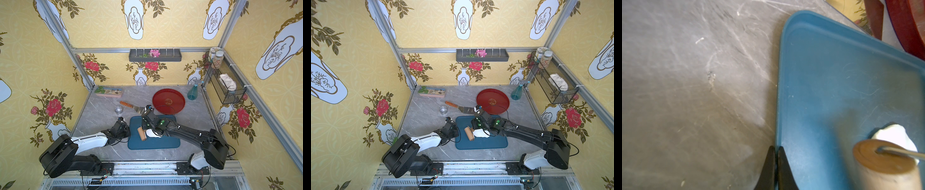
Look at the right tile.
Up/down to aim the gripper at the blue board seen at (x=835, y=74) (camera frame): Up.
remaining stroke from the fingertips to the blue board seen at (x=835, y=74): 6.1 cm.
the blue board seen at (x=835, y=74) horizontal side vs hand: Right.
